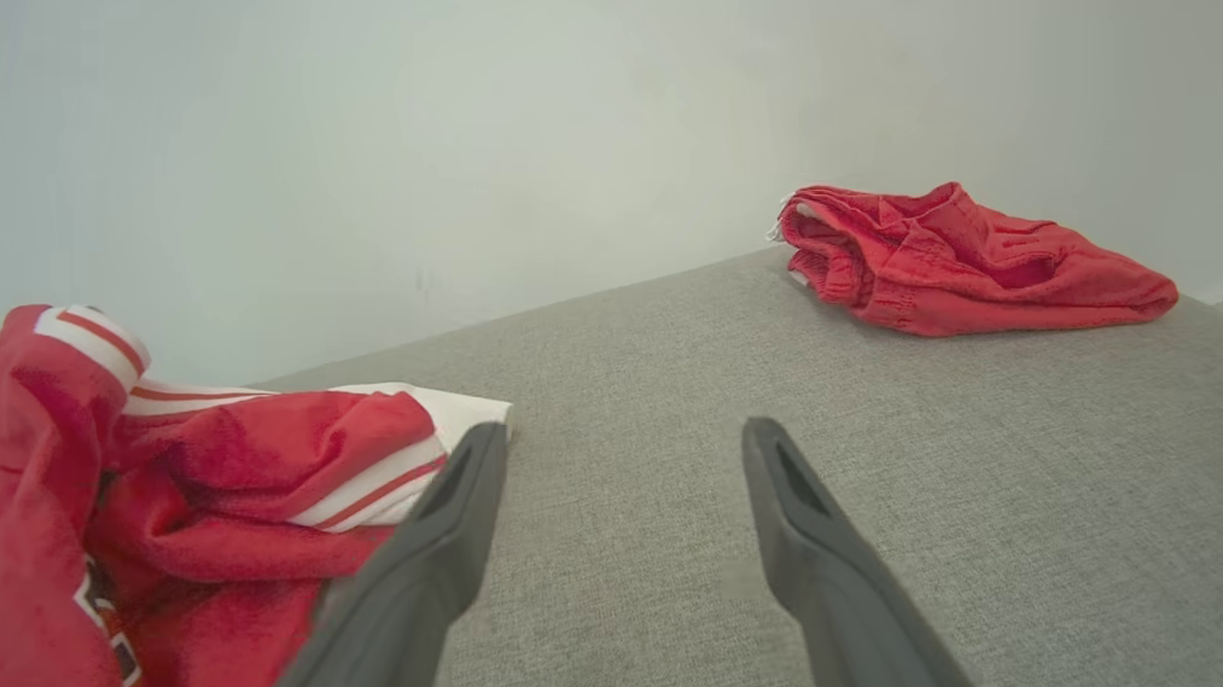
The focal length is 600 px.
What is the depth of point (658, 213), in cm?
59.8
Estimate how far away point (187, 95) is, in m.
0.495
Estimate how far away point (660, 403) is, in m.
0.293
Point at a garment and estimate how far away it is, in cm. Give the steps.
Location: (937, 266)
Edge pixels: (975, 204), (979, 332)
Size in pixels = √((979 − 975)² + (332 − 204)²) = 128 px
True size ≈ 6.0 cm
Distance from the camera = focal length × true size ÷ size in pixels = 600 × 6.0 ÷ 128 = 28.1 cm
